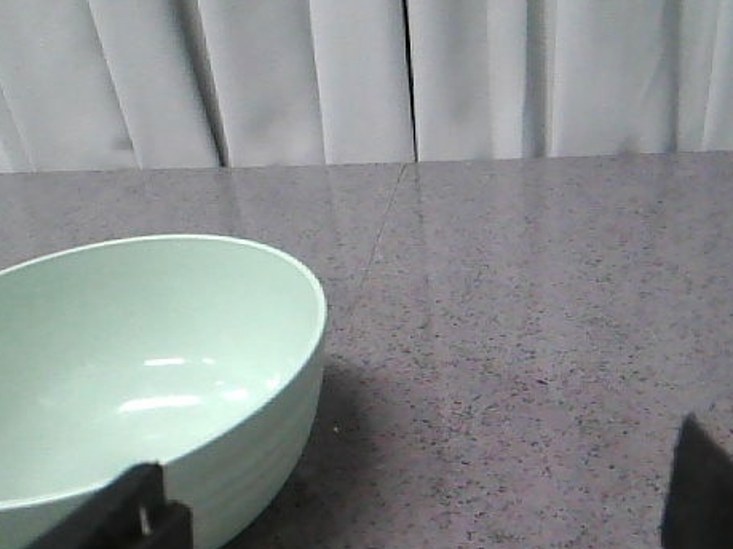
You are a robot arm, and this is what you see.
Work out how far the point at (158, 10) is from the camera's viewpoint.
73.0 centimeters
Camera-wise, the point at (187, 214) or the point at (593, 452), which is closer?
the point at (593, 452)
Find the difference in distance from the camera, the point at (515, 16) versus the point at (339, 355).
19.7 centimeters
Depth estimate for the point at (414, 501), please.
36.6 centimeters
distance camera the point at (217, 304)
42.2 centimeters
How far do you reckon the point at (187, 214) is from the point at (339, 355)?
27.9 centimeters
